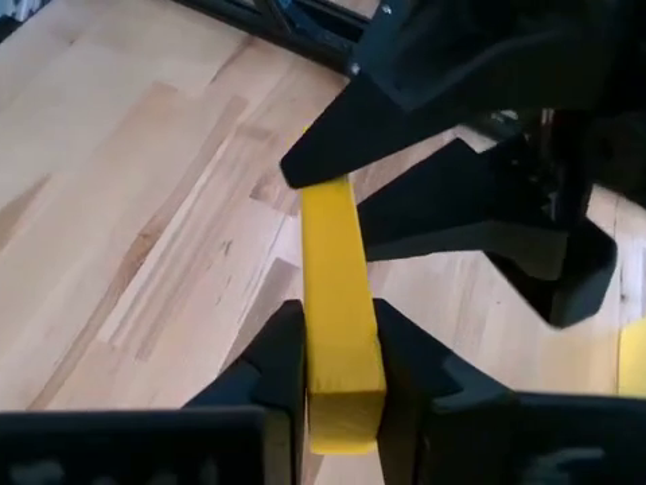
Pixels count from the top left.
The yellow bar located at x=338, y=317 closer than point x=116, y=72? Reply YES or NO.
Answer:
YES
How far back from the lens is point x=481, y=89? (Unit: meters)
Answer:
Maybe 0.119 meters.
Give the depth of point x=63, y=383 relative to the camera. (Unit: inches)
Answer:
The depth is 10.8 inches.
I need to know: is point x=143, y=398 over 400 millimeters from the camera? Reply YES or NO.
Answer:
NO
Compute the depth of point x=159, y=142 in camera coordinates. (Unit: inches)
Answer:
I'd say 14.9 inches.
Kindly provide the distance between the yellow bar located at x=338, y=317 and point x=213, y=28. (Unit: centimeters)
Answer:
It's about 45.9 centimeters.
